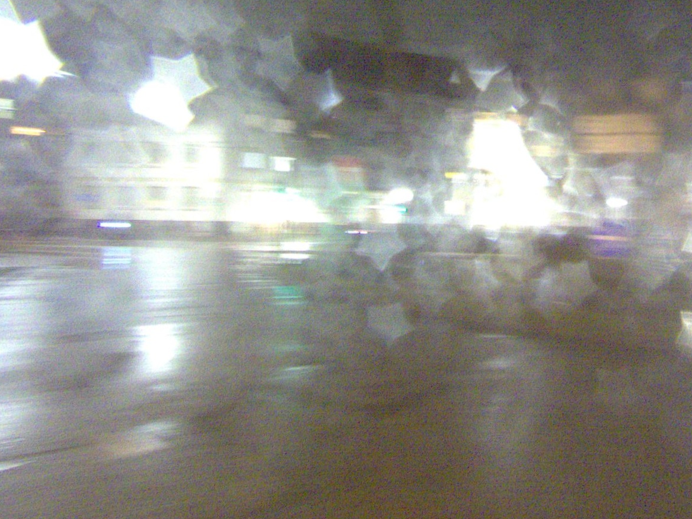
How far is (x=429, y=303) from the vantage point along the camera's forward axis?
989 centimetres

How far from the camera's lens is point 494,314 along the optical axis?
883 cm

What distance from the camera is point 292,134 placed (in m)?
49.8

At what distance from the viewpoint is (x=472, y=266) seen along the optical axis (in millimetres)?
11678

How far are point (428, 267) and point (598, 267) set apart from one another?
12.5 ft

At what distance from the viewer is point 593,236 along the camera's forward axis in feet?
27.1

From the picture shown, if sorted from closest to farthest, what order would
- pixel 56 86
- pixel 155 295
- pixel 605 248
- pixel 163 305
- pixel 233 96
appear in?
pixel 605 248 → pixel 163 305 → pixel 155 295 → pixel 233 96 → pixel 56 86

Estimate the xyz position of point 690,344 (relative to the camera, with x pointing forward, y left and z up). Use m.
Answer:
(6.84, -4.32, -1.05)

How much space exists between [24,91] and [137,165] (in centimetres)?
1766

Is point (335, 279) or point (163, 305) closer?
point (163, 305)

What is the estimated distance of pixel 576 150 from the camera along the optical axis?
829cm

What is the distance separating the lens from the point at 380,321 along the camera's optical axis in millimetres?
8735

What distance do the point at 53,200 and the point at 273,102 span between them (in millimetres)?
22538

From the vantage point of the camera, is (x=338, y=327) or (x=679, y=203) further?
(x=679, y=203)

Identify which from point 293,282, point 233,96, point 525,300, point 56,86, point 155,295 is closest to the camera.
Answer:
point 525,300

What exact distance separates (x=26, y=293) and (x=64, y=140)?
1902 inches

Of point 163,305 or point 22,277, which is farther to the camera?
point 22,277

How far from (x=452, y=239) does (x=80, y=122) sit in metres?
35.4

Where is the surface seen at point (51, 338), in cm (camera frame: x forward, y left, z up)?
(769, 348, -90)

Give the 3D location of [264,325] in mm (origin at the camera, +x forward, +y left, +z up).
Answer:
(8245, 1068, -861)

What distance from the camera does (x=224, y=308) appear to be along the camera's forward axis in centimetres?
984

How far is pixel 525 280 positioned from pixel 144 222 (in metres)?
41.1

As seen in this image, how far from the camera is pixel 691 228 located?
8.89m
